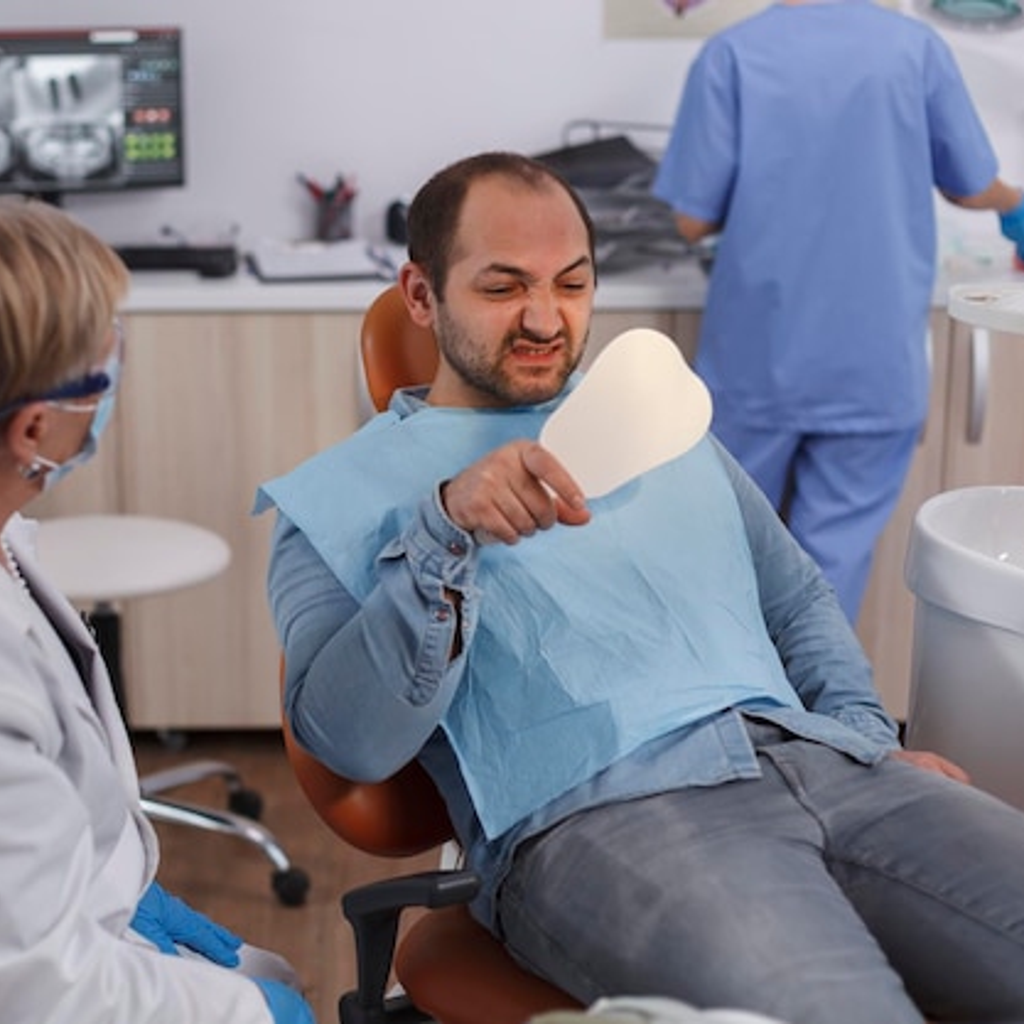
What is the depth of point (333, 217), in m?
3.492
